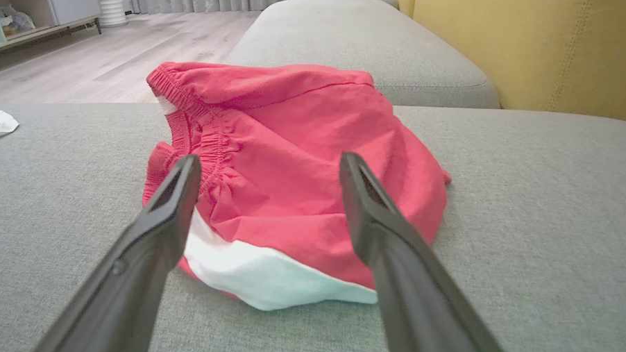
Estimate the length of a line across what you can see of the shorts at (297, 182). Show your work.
Actual size ≈ 16.6 cm
Edge pixels: (294, 306), (300, 65)
Size in pixels = sqrt((300 - 294)^2 + (306 - 65)^2) = 241 px
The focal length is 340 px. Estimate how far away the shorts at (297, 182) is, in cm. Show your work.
Distance from the camera = focal length * actual size / size in pixels = 340 * 16.6 / 241 = 23.4 cm
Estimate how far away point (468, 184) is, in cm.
27.4
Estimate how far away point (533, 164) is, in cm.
29.8
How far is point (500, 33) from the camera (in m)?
0.669
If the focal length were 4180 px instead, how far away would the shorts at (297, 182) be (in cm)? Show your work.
Distance from the camera = focal length * actual size / size in pixels = 4180 * 16.6 / 241 = 287.9 cm
